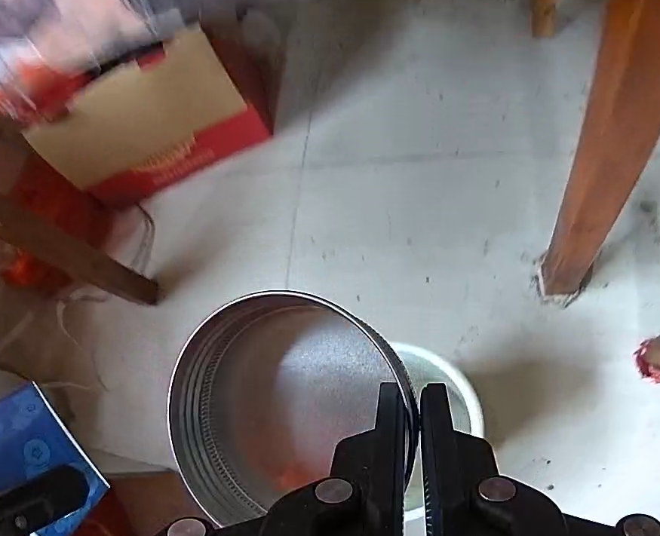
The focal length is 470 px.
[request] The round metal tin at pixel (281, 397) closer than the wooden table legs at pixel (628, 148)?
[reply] Yes.
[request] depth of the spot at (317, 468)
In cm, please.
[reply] 13.6cm.
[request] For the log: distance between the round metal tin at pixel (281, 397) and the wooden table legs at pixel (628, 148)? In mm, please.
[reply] 269mm.
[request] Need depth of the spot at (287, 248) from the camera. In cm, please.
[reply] 73.8cm.
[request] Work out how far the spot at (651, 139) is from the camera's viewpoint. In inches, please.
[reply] 9.4in.
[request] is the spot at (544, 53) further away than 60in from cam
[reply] No.
